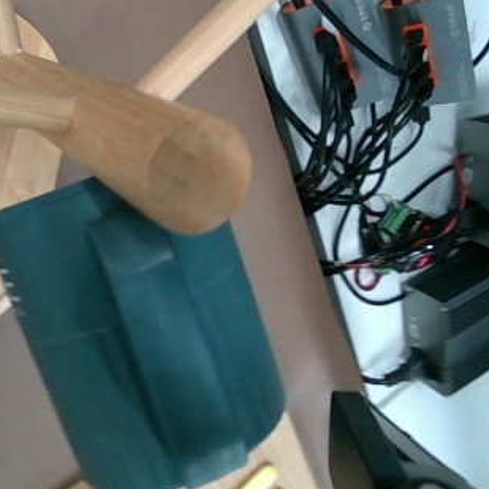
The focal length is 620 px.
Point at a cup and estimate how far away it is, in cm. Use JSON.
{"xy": [138, 314], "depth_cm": 15.0}
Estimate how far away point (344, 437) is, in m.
0.137
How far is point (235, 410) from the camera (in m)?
0.164
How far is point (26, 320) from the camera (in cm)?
18.6
